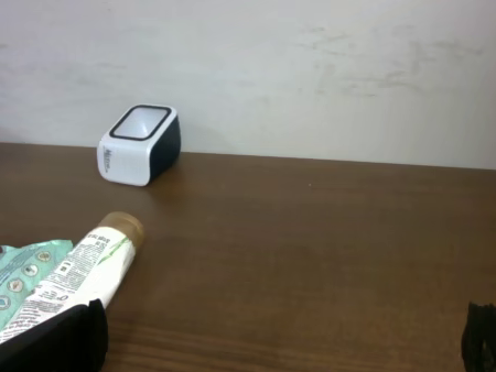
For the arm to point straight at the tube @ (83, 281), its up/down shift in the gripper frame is 11.8 centimetres down.
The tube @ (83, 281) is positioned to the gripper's left.
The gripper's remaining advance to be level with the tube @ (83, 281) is 17.1 centimetres.
